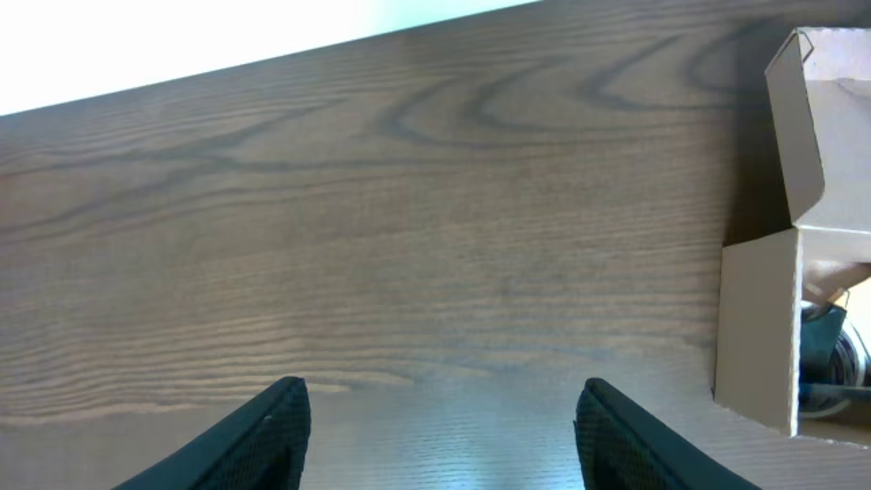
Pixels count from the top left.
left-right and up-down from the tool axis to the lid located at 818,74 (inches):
right: 11.9, up: 1.6
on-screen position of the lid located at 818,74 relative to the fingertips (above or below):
above
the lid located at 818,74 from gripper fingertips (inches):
16.9
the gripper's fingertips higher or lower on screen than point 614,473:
higher
